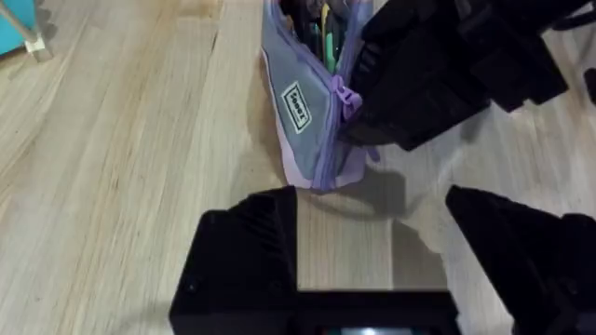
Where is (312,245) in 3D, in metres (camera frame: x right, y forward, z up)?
(0.014, 0.285, -0.062)

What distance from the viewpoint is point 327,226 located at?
0.293 m

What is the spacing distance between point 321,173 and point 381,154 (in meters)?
0.084

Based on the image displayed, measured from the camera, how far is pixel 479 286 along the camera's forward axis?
0.282 m

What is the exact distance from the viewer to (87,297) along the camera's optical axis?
25.9 cm

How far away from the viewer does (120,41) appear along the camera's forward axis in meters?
0.355

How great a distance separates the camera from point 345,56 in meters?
0.238

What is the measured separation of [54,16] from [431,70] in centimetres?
39.8

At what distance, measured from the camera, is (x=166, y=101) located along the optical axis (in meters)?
0.331

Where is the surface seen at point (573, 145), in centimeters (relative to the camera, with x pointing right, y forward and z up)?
(28.0, 34.2, 2.6)

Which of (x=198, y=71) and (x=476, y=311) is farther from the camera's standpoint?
(x=198, y=71)

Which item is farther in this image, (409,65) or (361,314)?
(409,65)

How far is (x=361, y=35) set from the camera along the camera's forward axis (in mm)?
237

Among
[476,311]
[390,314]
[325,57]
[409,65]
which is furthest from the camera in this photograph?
[325,57]

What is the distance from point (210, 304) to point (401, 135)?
0.131 m

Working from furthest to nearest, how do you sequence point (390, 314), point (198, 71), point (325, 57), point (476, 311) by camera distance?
point (198, 71), point (325, 57), point (476, 311), point (390, 314)

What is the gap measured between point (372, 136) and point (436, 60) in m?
0.056

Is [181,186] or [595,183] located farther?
[595,183]

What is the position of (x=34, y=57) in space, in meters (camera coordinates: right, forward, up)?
(-0.256, 0.333, 0.112)

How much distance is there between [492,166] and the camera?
327mm

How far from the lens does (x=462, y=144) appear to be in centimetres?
33.4

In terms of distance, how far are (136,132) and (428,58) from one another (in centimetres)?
26.1

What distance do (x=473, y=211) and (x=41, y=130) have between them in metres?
0.357
